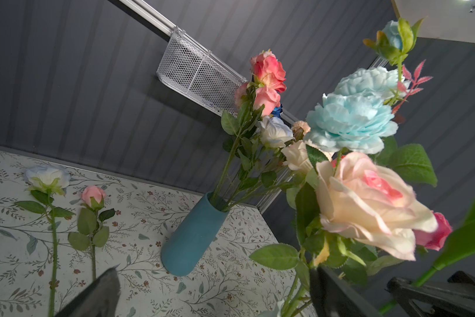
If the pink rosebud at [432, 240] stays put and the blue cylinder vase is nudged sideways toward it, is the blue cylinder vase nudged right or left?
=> right
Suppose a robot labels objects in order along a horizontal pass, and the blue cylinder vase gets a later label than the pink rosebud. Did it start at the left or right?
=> right
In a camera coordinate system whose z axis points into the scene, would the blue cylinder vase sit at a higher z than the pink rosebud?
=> yes
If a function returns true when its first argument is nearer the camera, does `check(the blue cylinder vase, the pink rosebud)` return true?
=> no
